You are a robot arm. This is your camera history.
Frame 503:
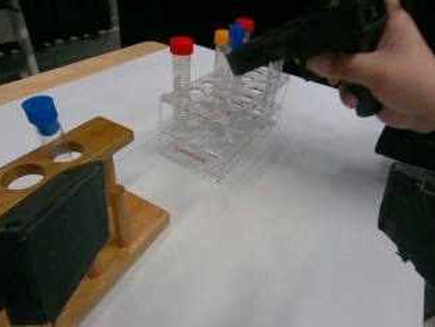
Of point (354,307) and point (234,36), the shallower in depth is point (354,307).
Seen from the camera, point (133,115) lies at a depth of 39.6 centimeters.
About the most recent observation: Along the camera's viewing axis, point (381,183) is 33.8 centimeters out.
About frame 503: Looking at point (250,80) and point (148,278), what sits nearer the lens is point (148,278).
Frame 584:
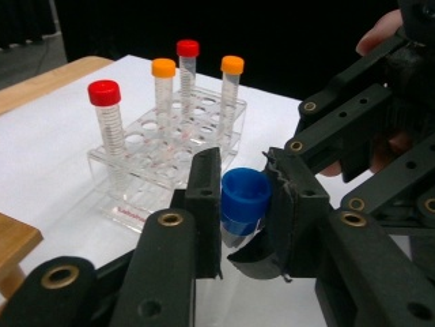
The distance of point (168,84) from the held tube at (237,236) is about 19.0 centimeters.
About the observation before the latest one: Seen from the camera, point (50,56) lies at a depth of 204.7 centimeters.
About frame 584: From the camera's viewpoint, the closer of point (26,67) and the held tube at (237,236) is the held tube at (237,236).
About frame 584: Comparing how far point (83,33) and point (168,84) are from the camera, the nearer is point (168,84).
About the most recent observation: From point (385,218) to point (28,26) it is 267.5 centimeters.
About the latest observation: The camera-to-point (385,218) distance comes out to 9.9 centimeters.
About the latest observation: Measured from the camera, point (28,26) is 212.0 centimeters away.
